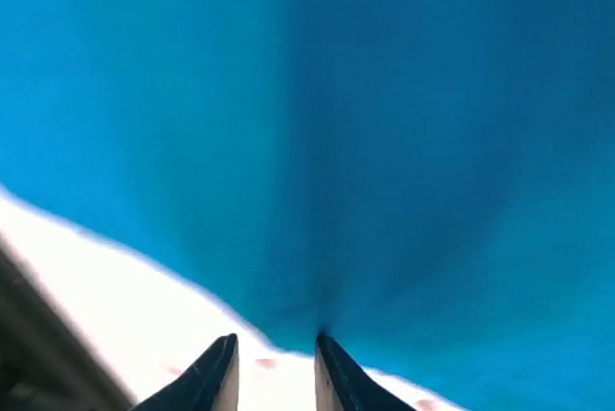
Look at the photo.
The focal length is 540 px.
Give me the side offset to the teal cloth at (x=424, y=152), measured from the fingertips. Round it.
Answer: Right: 0.03 m
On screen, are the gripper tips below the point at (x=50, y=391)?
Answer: No
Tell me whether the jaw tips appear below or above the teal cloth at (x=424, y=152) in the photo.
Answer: Below
